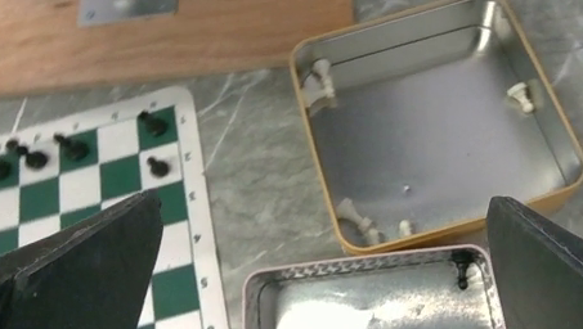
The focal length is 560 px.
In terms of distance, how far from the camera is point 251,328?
1.410ft

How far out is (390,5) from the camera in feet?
1.694

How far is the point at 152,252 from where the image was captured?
5.74 inches

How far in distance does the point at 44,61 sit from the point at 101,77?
0.065m

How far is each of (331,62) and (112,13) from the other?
22.8 centimetres

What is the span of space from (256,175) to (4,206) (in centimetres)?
22.6

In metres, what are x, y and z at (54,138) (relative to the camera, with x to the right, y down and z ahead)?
(-0.211, -0.025, 0.523)

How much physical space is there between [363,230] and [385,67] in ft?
0.491

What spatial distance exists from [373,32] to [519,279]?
36.7 cm

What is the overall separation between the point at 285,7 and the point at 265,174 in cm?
16.4

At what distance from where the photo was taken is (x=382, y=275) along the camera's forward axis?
425 millimetres

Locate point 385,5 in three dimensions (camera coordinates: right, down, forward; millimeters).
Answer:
(90, -151, 517)

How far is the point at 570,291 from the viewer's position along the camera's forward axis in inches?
3.55

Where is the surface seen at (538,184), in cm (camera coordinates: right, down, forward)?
(19.5, 1.6, 42.5)

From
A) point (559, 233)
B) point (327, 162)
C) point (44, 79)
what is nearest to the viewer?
point (559, 233)

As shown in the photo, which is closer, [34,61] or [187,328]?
[187,328]

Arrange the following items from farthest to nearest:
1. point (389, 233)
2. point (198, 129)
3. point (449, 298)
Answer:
point (198, 129) → point (389, 233) → point (449, 298)

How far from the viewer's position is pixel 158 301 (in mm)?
454

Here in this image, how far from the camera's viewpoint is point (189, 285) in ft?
1.489

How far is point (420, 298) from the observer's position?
41.4 cm

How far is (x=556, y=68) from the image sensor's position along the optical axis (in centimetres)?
46.0

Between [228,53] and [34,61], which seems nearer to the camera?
[228,53]
